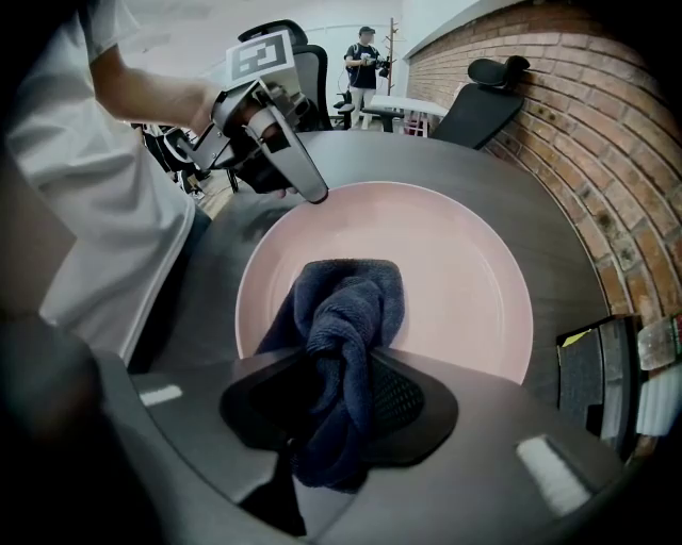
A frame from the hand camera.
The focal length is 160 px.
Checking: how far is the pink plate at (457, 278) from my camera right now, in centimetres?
13.9 centimetres
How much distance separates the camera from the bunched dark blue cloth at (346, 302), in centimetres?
9.9 centimetres
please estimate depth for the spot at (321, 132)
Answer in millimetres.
398 millimetres
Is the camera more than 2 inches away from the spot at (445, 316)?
yes
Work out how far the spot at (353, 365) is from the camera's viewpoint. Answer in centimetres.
8.1 centimetres
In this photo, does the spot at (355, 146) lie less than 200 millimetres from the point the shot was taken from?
no
